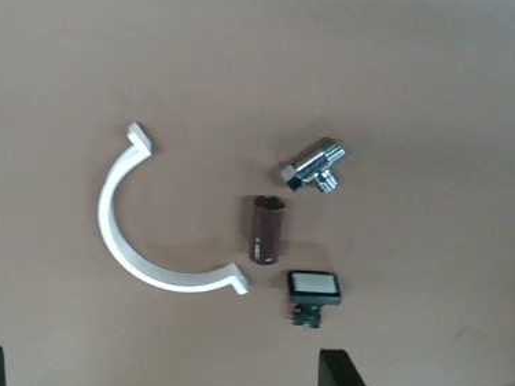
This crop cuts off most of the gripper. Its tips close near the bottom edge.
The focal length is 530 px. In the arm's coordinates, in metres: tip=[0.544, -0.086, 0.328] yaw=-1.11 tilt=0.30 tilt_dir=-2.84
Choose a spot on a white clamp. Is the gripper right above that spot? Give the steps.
White clamp: at (183, 282)
Going straight down, the gripper lands at: (200, 106)
Offset right in the picture ≈ -0.020 m
Offset up in the picture ≈ -0.178 m
Picture right, in the arm's axes = (cos(yaw), sin(yaw)) = (cos(-1.11), sin(-1.11)) = (0.445, -0.896)
Picture up, in the arm's axes = (-sin(yaw), cos(yaw)) = (0.896, 0.445)
Move = offset right × picture right + offset up × picture up = -0.020 × (0.445, -0.896) + (-0.178) × (0.896, 0.445) = (-0.168, -0.061) m
Target = tip + move = (0.544, -0.086) + (-0.168, -0.061) = (0.376, -0.147) m
Length of the move = √((-0.168)² + (-0.061)²) = 0.179 m
Lined up (within 0.02 m)? 0.179 ≥ 0.02, so no
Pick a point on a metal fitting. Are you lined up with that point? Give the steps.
Metal fitting: at (311, 168)
Going straight down, the gripper lands at: (200, 106)
Offset right in the picture ≈ 0.099 m
Offset up in the picture ≈ -0.054 m
Picture right, in the arm's axes = (cos(yaw), sin(yaw)) = (cos(-1.11), sin(-1.11)) = (0.445, -0.896)
Picture up, in the arm's axes = (-sin(yaw), cos(yaw)) = (0.896, 0.445)
Move = offset right × picture right + offset up × picture up = 0.099 × (0.445, -0.896) + (-0.054) × (0.896, 0.445) = (-0.004, -0.113) m
Target = tip + move = (0.544, -0.086) + (-0.004, -0.113) = (0.540, -0.199) m
Length of the move = √((-0.004)² + (-0.113)²) = 0.113 m
Lined up (within 0.02 m)? 0.113 ≥ 0.02, so no
